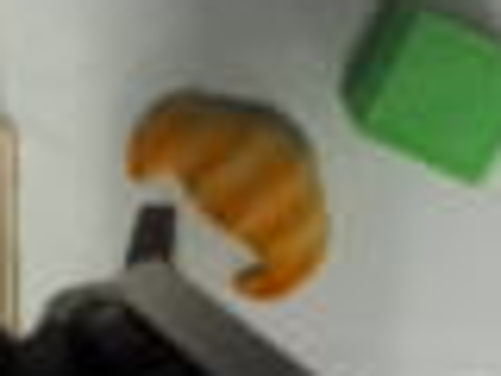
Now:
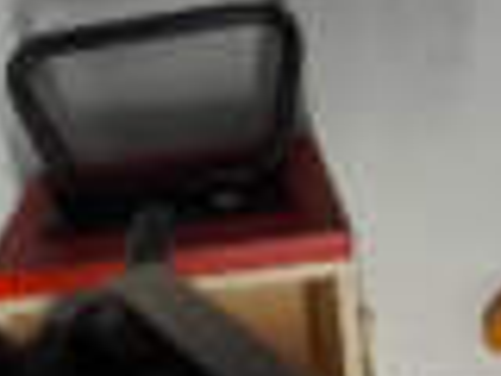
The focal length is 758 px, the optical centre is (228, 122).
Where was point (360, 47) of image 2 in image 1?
out of view
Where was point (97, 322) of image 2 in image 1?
on the gripper
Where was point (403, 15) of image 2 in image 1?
out of view
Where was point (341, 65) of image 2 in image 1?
out of view
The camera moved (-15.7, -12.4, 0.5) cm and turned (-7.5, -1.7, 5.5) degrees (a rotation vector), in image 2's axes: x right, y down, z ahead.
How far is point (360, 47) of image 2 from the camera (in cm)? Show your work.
Match in image 1: out of view, so can't triangulate
Depth ≈ 29.8 cm
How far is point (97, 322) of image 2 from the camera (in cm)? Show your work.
Match in image 1: it moves with the camera, so can't triangulate
Depth ≈ 10.6 cm
